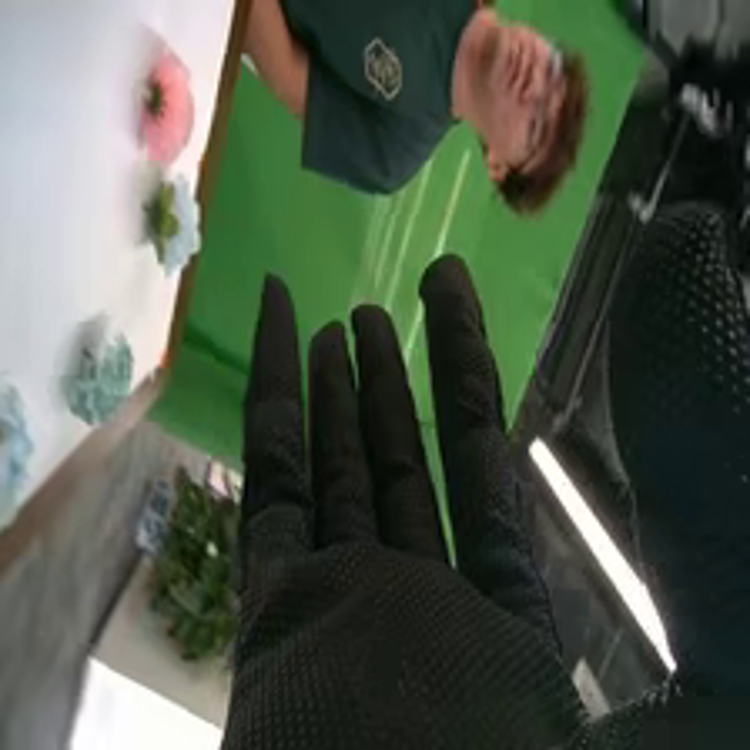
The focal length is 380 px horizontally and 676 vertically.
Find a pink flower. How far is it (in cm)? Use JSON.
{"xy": [169, 98], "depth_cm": 26.5}
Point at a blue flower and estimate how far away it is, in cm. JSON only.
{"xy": [18, 450], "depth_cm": 20.3}
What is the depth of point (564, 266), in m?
1.503
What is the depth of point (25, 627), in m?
1.716
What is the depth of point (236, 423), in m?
1.431
